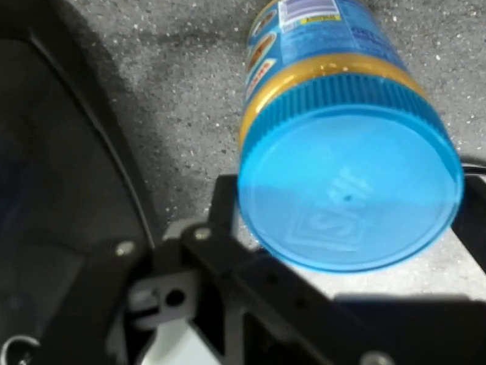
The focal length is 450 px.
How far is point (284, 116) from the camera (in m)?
0.133
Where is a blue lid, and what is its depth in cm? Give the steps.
Pixel: (352, 182)
Edge pixels: (247, 224), (443, 126)
Size in pixels = sqrt((443 - 247)**2 + (224 - 126)**2) = 219 px
True size ~ 6.9 cm
Distance from the camera = focal length * true size / size in pixels = 450 * 6.9 / 219 = 14.2 cm
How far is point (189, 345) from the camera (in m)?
0.356
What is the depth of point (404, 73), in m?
0.153
